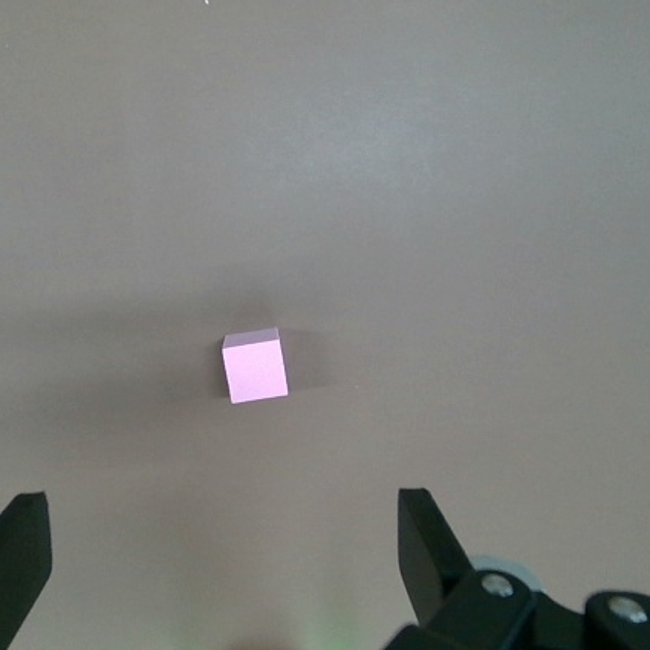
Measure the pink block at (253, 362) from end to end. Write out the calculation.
Actual size ~ 6.9 cm
Edge pixels: (249, 333), (259, 398)
Size in the image = sqrt((259 - 249)**2 + (398 - 333)**2) = 66 px
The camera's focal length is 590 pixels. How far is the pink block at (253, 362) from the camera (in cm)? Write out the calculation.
Depth = focal length * actual size / size in the image = 590 * 6.9 / 66 = 61.7 cm
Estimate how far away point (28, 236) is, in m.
0.659
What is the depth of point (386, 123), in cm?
63.5
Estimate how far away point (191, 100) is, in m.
0.635
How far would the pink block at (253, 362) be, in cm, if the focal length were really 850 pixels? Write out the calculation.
Depth = focal length * actual size / size in the image = 850 * 6.9 / 66 = 88.9 cm
